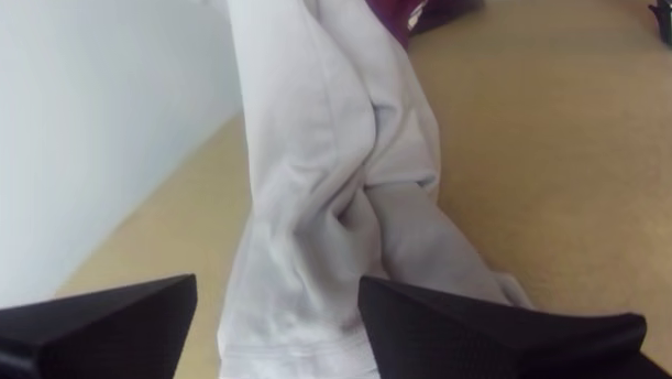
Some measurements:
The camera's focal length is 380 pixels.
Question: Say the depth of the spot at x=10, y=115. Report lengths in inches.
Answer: I'd say 15 in.

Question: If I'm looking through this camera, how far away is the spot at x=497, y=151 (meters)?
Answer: Somewhere near 0.29 m.

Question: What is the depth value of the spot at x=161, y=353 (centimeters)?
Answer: Somewhere near 7 cm.

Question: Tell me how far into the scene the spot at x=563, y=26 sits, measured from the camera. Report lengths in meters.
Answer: Roughly 0.43 m from the viewpoint.

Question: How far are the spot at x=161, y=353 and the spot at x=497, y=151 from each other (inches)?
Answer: It's about 11 in.

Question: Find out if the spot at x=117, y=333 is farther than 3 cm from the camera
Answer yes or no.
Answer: Yes.

